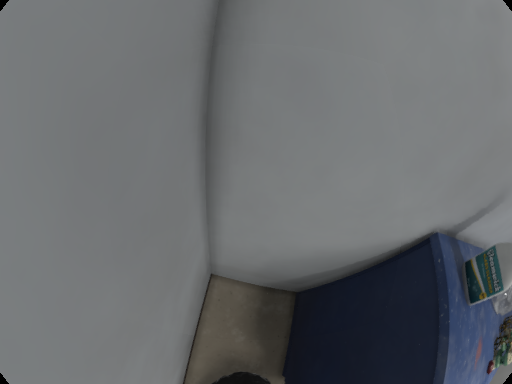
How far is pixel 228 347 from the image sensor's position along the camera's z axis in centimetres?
66.8

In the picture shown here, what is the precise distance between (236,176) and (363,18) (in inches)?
8.94

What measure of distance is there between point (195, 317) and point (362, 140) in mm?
742

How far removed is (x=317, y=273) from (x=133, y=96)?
2.069 feet

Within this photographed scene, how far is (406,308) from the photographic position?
26.0 centimetres

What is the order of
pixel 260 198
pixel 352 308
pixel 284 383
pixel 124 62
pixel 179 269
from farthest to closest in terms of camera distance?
pixel 284 383
pixel 352 308
pixel 260 198
pixel 179 269
pixel 124 62

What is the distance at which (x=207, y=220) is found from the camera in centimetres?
37.6

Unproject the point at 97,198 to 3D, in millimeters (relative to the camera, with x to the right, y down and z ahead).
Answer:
(-68, 3, 61)

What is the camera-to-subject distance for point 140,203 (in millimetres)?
102

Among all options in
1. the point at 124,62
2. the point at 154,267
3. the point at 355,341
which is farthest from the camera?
the point at 355,341

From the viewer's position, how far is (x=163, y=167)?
123mm

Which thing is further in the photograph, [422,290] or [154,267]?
[422,290]

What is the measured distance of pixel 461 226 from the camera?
23.0cm

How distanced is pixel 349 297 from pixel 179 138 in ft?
2.021

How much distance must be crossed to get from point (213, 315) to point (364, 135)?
0.926 m

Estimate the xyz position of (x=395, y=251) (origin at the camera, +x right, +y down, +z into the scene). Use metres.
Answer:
(0.337, 0.144, 0.353)

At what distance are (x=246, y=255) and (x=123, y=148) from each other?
482 mm

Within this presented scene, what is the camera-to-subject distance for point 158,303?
0.163 m

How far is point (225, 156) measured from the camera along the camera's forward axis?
22.5 centimetres

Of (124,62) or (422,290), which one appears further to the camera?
(422,290)

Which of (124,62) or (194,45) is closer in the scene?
(124,62)

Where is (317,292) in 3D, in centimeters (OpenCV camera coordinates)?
(25.7, 41.9, 68.2)

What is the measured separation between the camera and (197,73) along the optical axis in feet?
0.398
